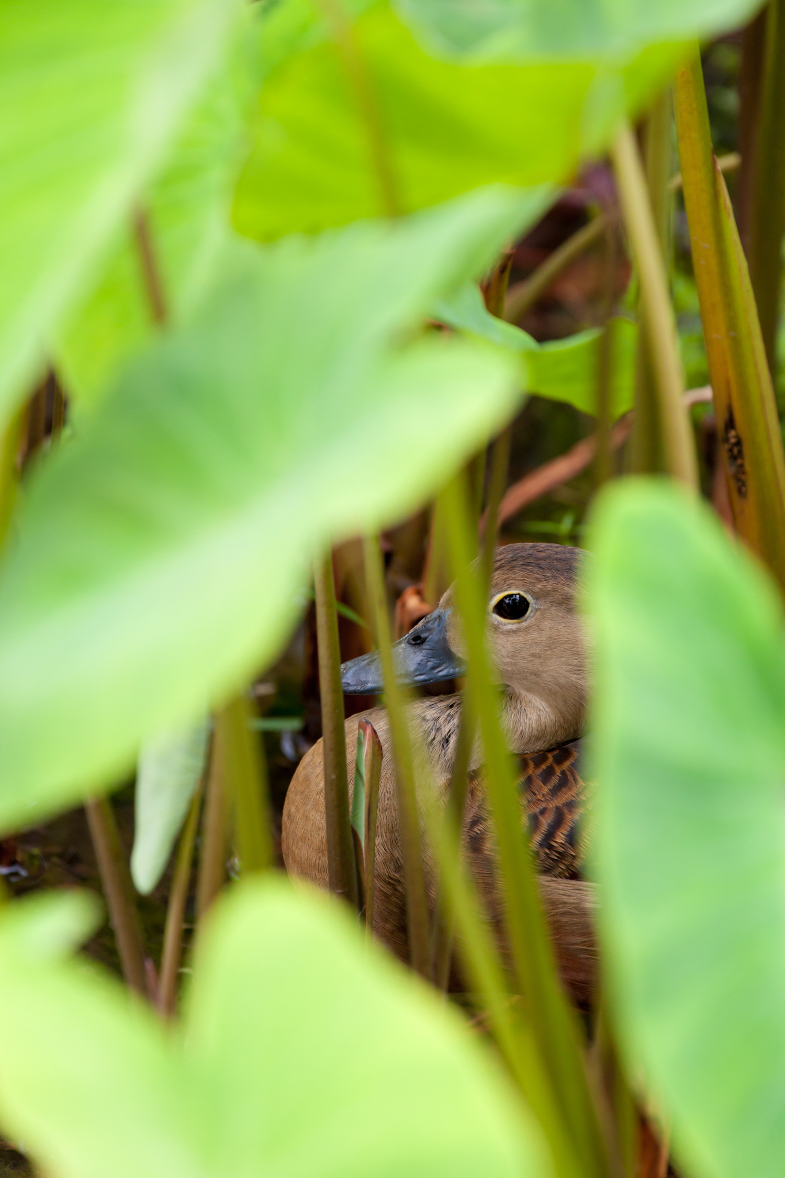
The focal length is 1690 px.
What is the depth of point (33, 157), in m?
0.331
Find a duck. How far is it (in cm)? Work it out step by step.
Location: (528, 734)
Edge pixels: (451, 988), (528, 543)
Size in pixels = sqrt((528 - 451)^2 + (988 - 543)^2) = 452 px
Actual size ≈ 16.0 cm
Distance = focal length * actual size / size in pixels = 1690 * 16.0 / 452 = 59.8 cm
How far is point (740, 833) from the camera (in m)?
0.304
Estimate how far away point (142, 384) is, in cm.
31.0
